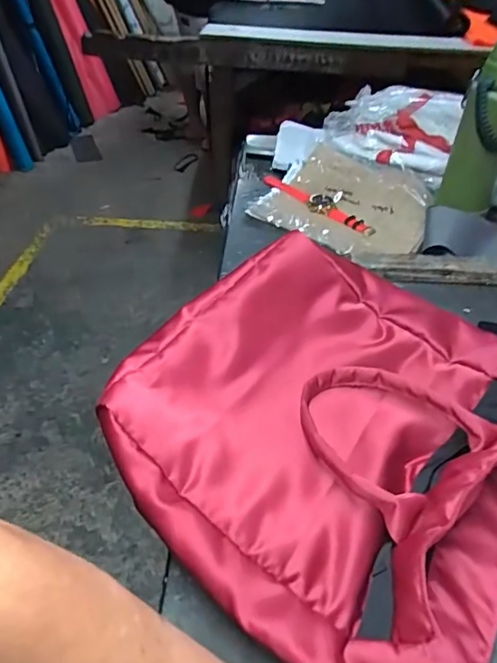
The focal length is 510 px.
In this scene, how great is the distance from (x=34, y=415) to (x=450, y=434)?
1.476m

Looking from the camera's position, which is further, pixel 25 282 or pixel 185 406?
pixel 25 282

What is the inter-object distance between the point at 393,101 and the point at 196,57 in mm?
1525

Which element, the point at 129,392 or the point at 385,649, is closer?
the point at 385,649

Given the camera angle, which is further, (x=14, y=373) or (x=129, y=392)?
(x=14, y=373)

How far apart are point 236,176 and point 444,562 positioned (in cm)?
91.3

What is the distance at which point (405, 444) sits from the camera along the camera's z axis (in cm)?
52.6

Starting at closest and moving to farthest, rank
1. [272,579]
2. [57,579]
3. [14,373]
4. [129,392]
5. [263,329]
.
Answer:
[57,579] < [272,579] < [129,392] < [263,329] < [14,373]

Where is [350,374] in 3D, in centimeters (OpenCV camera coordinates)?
(11.1, 4.7, 55.1)

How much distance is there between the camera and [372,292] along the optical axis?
0.637 m

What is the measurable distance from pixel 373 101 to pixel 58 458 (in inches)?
52.74

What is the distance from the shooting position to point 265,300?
1.906ft

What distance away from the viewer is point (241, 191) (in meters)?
1.069

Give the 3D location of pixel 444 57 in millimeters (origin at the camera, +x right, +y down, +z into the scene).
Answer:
(868, -1217, 2245)

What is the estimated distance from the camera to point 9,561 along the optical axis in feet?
0.817

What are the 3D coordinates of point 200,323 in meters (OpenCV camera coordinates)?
(-0.053, -0.008, 0.555)

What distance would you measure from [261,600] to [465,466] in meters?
0.210

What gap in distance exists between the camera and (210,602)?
1.449ft

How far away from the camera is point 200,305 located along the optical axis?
0.558 metres

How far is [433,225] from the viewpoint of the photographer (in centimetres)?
90.8

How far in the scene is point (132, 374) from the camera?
49.7cm

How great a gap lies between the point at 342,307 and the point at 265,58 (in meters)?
2.045

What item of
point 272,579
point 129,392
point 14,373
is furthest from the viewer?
point 14,373
